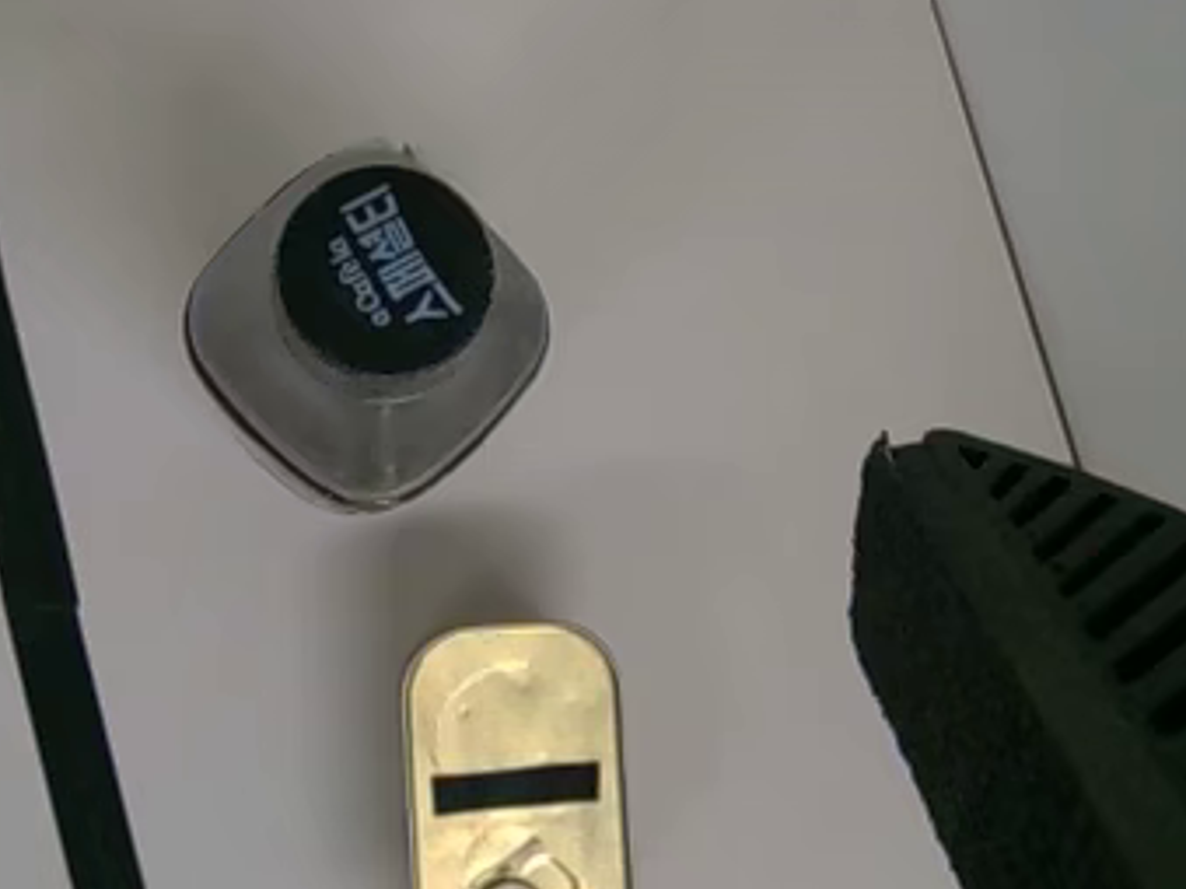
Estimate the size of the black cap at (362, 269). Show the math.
Physical size ≈ 3.7 cm
Edge pixels: (278, 269), (491, 269)
Size in pixels = 491 − 278 = 213 px
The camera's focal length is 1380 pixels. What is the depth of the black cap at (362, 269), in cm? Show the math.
Distance = focal length × physical size ÷ size in pixels = 1380 × 3.7 ÷ 213 = 24.0 cm
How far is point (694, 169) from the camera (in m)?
0.427
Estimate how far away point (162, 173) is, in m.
0.404
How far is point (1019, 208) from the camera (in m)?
0.433
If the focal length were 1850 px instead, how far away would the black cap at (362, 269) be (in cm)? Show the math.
Distance = focal length × physical size ÷ size in pixels = 1850 × 3.7 ÷ 213 = 32.1 cm
